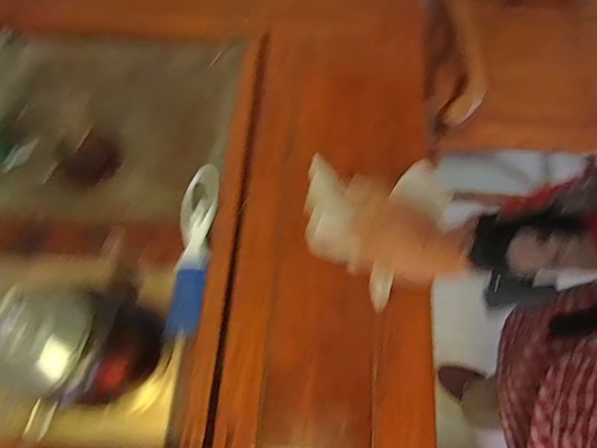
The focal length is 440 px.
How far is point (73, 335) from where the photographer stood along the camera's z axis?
42.0 cm

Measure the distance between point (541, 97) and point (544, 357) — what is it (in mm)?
648

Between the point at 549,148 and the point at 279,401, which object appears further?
the point at 549,148

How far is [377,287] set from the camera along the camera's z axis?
1.653 ft

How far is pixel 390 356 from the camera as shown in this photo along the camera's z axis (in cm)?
48.4

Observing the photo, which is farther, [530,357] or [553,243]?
[530,357]

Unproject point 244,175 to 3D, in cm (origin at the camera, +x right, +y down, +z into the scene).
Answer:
(-7.3, -6.7, 61.1)

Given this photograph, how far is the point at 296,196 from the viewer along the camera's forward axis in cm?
57.2

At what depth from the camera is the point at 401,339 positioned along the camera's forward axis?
1.590 ft

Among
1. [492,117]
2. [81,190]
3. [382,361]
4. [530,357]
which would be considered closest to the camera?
[382,361]

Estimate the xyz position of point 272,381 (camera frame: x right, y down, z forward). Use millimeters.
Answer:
(-29, 183, 510)

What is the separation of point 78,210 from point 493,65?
2.881ft

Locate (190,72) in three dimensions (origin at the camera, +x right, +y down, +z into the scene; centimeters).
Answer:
(-16.4, -23.4, 69.0)

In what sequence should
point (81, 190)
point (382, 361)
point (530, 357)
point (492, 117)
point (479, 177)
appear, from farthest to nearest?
point (479, 177), point (492, 117), point (81, 190), point (530, 357), point (382, 361)

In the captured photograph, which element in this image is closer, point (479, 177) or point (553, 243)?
point (553, 243)

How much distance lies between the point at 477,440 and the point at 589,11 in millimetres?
1076

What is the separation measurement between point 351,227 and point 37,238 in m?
0.414

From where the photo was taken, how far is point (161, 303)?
57.2 cm

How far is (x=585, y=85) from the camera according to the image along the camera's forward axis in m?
0.953

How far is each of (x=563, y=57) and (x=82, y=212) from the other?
1.034 m

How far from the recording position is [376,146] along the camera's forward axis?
1.974ft

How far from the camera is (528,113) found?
94.8 centimetres

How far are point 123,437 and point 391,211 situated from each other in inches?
15.66
